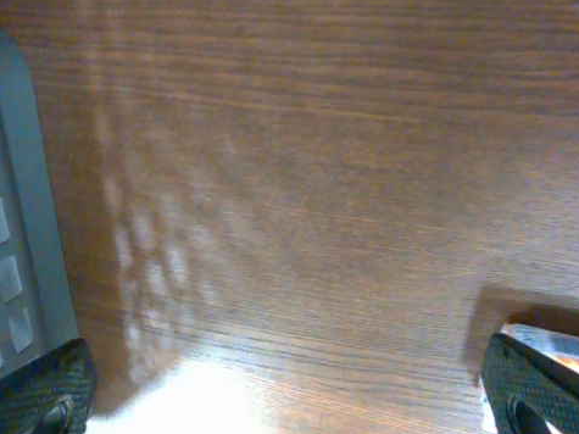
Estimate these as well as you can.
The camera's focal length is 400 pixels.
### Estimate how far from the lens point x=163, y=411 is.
12.2 in

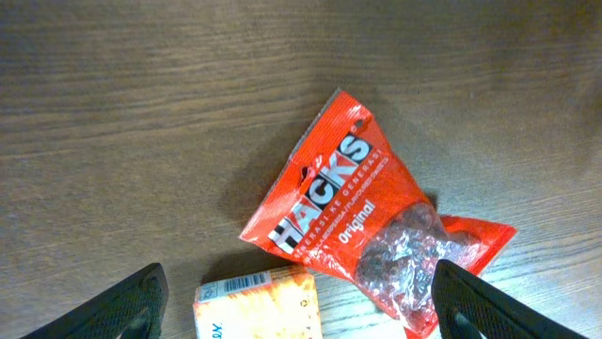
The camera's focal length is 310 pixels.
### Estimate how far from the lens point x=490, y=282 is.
10.3 in

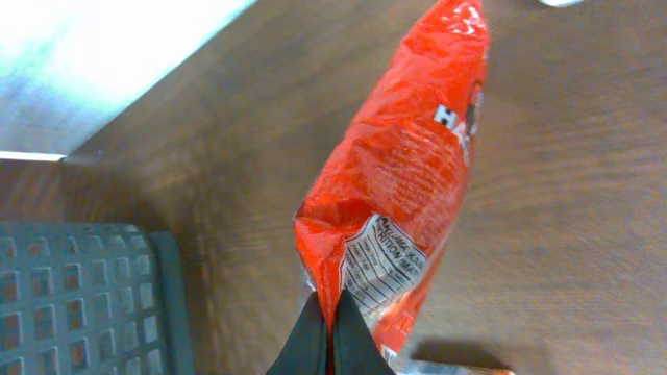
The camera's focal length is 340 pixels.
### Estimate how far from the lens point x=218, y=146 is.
15.1 in

